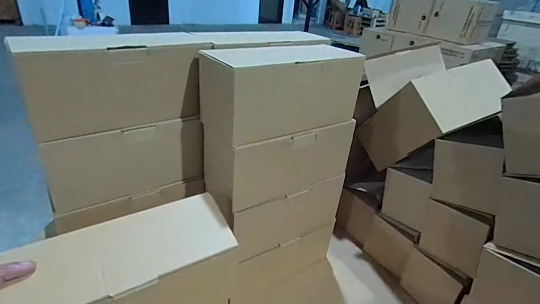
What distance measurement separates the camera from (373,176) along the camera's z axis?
673 millimetres

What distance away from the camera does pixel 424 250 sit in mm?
536

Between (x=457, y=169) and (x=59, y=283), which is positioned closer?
(x=59, y=283)

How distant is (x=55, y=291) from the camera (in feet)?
1.034

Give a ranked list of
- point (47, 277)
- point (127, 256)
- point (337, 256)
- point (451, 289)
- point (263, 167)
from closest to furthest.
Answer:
point (47, 277) < point (127, 256) < point (263, 167) < point (451, 289) < point (337, 256)

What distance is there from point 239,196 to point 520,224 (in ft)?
1.147

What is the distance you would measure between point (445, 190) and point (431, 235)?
0.084 m

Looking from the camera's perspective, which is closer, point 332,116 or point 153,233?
point 153,233

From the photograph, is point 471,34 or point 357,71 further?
point 471,34

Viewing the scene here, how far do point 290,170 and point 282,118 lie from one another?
3.32 inches

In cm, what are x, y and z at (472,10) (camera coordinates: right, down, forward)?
(144.3, -100.5, 232.1)

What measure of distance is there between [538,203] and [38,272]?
543 millimetres

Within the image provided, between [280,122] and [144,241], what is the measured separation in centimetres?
21.4

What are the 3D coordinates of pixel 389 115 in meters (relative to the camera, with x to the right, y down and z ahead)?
(0.204, -0.062, 0.555)

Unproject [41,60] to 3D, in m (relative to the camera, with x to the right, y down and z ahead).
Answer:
(-0.218, -0.087, 0.311)

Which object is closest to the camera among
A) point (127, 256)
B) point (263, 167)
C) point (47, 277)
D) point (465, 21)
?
point (47, 277)

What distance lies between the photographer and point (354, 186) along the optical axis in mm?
672

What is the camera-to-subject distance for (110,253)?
0.356 metres

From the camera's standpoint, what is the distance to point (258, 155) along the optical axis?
0.413 m

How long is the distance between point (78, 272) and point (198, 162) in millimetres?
203

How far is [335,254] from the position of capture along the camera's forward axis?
64.3cm

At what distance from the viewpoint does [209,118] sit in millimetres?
435

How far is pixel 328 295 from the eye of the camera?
549 mm
